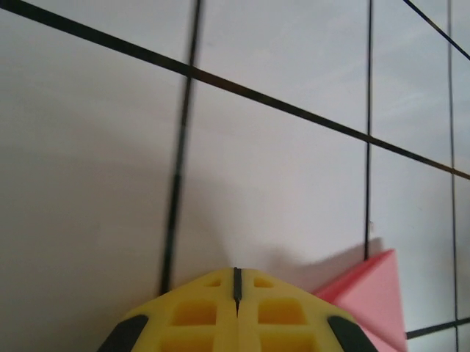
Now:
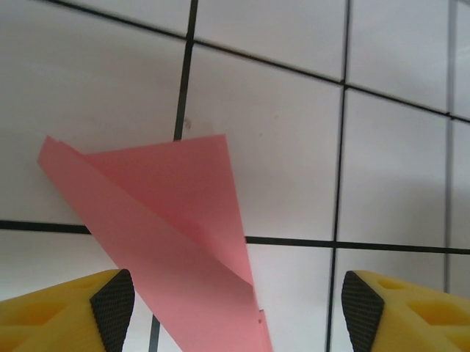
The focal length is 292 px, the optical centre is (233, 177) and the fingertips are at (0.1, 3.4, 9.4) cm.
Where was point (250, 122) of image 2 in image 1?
[405, 220]
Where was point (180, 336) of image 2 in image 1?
out of view
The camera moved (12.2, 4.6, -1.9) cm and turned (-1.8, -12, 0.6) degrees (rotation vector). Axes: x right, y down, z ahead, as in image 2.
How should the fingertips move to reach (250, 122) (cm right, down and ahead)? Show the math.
Same point in image 1: (405, 220)
Lens distortion: small
Without the rotation = (405, 220) rotated by (1.8, 12, -0.6) degrees = (500, 215)
Shift in x = 500 - 250 = 250 px
Pixels from centre = 500 - 233 = 267 px
Depth = (focal length * move right - pixels from centre * move ahead) / shift = (292 * 12.2 - 267 * (-1.9)) / 250 = (3562.4 - (-507.3)) / 250 = 4069.7 / 250 = 16.3 cm
Right of the camera = (x - centre x) * depth / focal length = (250 - 233) * 16.3 / 292 = 0.9 cm
Down from the camera = (y - centre y) * depth / focal length = (122 - 177) * 16.3 / 292 = -3.1 cm
From the fingertips = (right, down, depth) - fingertips = (0.9, -3.1, 16.3) - (0.1, 3.4, 9.4) = (0.8, -6.5, 6.9) cm
Would the fingertips close on that exact spot? no
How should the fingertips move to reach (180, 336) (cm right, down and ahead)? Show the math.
Same point in image 1: out of view, so can't triangulate
Depth: about 13.6 cm
Right of the camera = (x - centre x) * depth / focal length = (180 - 233) * 13.6 / 292 = -2.5 cm
Down from the camera = (y - centre y) * depth / focal length = (336 - 177) * 13.6 / 292 = 7.4 cm
From the fingertips = (right, down, depth) - fingertips = (-2.5, 7.4, 13.6) - (0.1, 3.4, 9.4) = (-2.6, 4.0, 4.2) cm
Would the fingertips close on that exact spot? no
